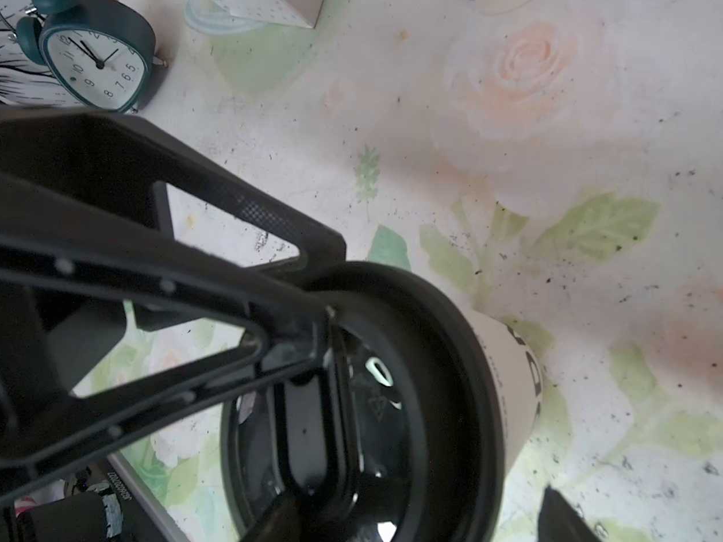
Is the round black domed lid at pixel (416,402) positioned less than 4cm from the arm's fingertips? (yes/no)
yes

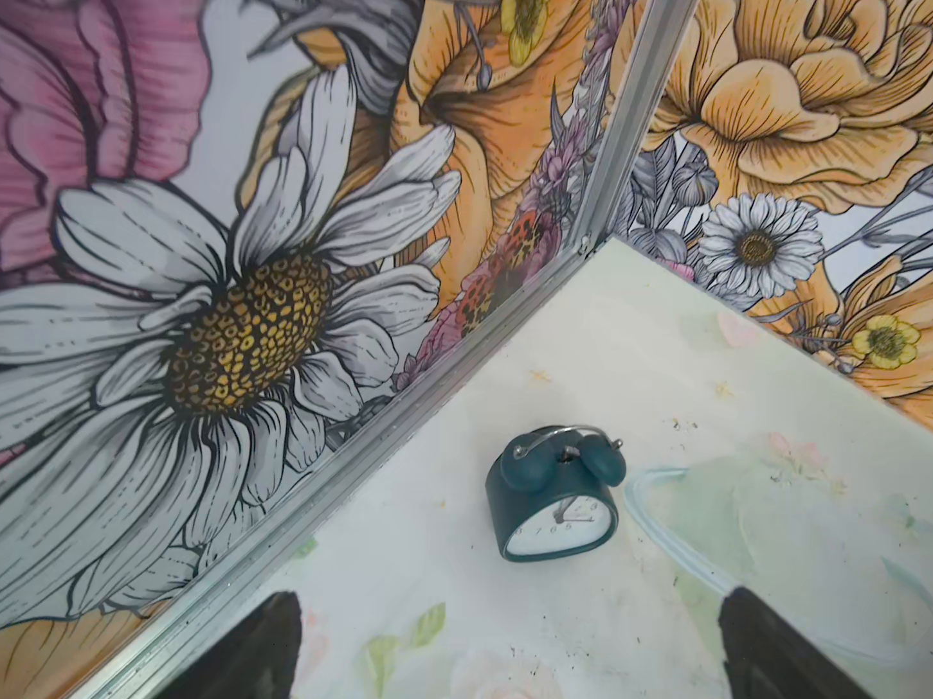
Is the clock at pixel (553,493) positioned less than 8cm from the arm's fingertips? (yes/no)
no

